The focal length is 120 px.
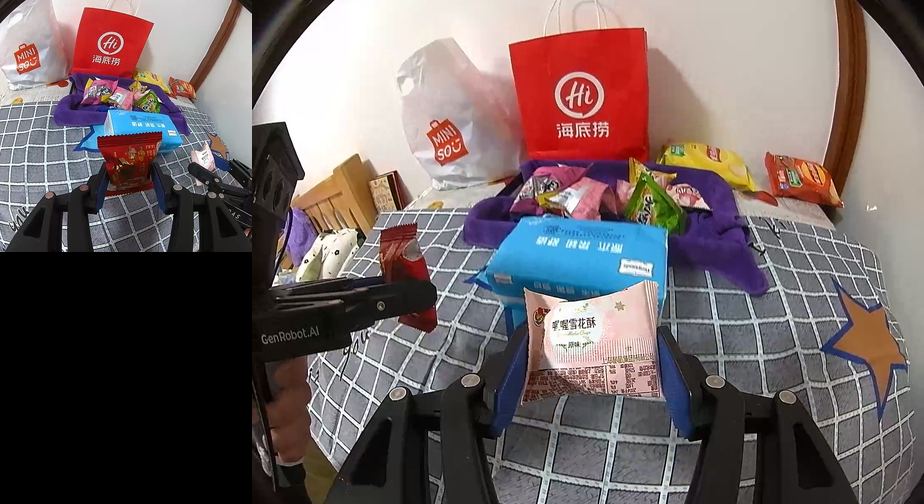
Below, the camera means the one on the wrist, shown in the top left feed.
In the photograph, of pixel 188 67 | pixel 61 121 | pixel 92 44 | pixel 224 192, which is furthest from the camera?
pixel 188 67

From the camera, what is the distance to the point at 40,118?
8.97 inches

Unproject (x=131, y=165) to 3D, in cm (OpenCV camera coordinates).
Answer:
(0.5, 3.5, 10.2)

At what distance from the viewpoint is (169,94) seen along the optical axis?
0.546 metres

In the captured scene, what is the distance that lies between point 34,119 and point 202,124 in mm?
599

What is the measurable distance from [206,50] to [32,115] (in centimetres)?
87.4

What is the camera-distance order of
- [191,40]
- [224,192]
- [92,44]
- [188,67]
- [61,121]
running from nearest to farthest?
[224,192], [61,121], [92,44], [191,40], [188,67]

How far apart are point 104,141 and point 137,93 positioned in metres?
0.269

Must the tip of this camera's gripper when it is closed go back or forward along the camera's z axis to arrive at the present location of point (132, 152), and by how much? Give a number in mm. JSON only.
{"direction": "back", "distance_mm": 28}

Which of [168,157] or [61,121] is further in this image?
[168,157]

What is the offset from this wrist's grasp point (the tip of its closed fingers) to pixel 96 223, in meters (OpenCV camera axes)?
(-0.051, 0.101, 0.004)

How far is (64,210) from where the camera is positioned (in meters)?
0.060

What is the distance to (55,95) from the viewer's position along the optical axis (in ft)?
0.987

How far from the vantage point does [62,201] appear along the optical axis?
0.204 ft

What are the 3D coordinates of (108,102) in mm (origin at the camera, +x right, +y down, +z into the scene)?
(-42, -59, 290)

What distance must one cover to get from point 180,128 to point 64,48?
47.6 cm

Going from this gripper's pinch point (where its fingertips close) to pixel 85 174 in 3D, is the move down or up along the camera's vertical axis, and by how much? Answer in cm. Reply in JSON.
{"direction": "down", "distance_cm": 3.8}

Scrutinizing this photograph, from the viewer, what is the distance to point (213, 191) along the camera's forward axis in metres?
0.095

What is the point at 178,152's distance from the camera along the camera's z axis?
291 mm

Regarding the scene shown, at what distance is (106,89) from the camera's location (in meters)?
0.289

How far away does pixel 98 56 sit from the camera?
34.5 cm

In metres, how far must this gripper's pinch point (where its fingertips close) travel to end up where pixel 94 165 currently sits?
0.102

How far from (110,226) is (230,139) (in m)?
0.668

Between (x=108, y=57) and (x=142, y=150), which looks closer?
(x=142, y=150)

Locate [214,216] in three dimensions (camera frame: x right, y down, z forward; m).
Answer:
(0.051, 0.051, 0.039)

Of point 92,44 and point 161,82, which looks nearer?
point 92,44

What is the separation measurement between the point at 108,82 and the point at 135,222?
31.8cm
